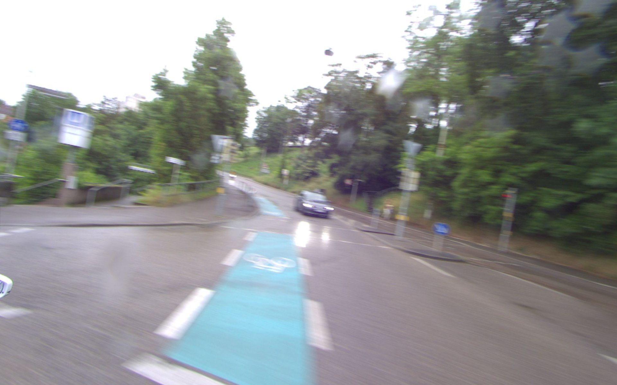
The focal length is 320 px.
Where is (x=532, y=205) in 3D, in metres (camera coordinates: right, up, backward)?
(11.85, -0.20, -16.90)

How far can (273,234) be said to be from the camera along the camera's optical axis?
10.8 metres

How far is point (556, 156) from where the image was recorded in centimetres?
1550

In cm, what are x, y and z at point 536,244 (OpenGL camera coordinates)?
(1215, -225, -1704)

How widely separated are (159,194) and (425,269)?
37.6 ft

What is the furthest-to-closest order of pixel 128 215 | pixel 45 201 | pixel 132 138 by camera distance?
pixel 132 138 → pixel 45 201 → pixel 128 215

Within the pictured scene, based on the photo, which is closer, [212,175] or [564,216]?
[564,216]

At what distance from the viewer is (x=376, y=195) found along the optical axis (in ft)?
122

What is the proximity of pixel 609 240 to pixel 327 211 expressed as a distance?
1332cm

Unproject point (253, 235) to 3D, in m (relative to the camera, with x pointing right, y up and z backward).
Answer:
(-1.81, -1.04, -10.16)

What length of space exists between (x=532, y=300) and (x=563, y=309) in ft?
1.72

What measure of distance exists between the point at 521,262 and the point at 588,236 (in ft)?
11.5

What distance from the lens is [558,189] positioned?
15976mm

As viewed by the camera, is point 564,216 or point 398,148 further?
point 398,148

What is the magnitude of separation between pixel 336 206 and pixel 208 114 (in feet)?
59.9

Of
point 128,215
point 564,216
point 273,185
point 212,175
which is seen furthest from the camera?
point 273,185

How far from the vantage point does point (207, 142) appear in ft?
71.4

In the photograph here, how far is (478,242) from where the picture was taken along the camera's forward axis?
19800 mm

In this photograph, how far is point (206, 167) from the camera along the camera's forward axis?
71.8 ft

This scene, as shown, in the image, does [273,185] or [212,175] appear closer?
[212,175]

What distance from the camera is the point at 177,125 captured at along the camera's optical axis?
1812cm

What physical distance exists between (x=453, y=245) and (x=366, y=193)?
71.1 feet

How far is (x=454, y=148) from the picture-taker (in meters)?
22.2
